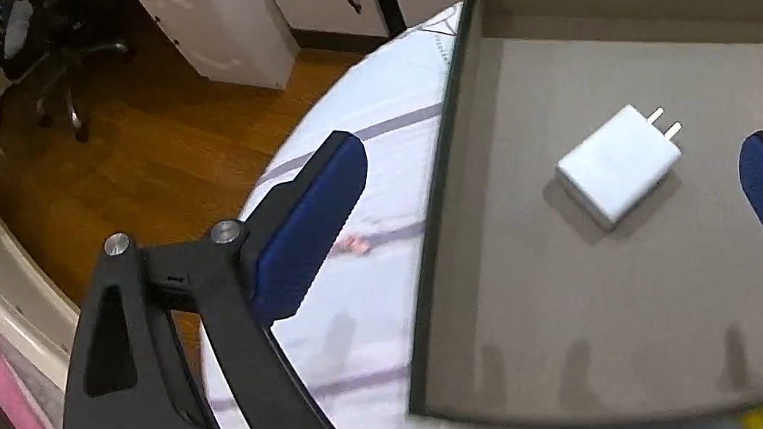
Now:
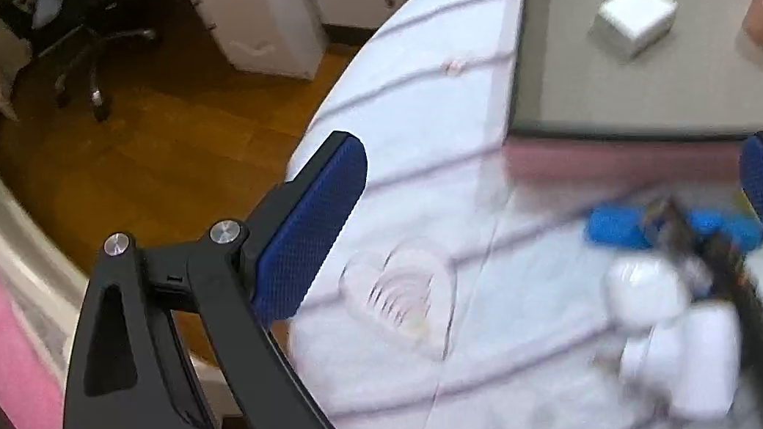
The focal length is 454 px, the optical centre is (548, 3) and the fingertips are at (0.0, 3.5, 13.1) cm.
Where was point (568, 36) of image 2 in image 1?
[518, 193]
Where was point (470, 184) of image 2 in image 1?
[389, 410]
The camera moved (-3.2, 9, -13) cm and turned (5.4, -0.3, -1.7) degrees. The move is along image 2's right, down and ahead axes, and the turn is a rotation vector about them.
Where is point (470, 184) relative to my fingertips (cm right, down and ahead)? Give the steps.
Same point in image 1: (389, 410)
Lens distortion: too large to triangulate
Depth ~ 24.8 cm
Right of the camera ~ -4.6 cm
Down from the camera ~ 10.6 cm
From the fingertips = (right, down, depth) - fingertips = (-4.6, 10.6, 24.8) - (0.0, 3.5, 13.1) = (-4.6, 7.1, 11.7) cm
Between the fingers? no
